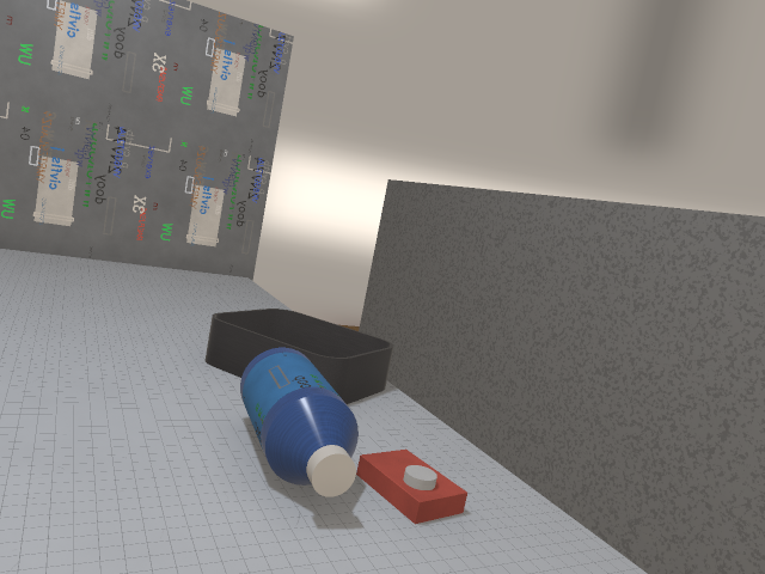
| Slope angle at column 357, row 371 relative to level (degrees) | 90 |
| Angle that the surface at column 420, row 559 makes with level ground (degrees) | 0 |
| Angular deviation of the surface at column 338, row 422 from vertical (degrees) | 49 |
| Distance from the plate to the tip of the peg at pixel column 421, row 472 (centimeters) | 0.8 |
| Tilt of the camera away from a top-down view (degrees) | 83 |
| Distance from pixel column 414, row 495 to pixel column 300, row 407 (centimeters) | 10.1 |
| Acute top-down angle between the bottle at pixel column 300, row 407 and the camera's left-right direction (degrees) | 68 |
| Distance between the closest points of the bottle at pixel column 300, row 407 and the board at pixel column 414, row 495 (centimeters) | 1.5 |
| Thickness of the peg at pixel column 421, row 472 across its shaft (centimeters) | 2.4 |
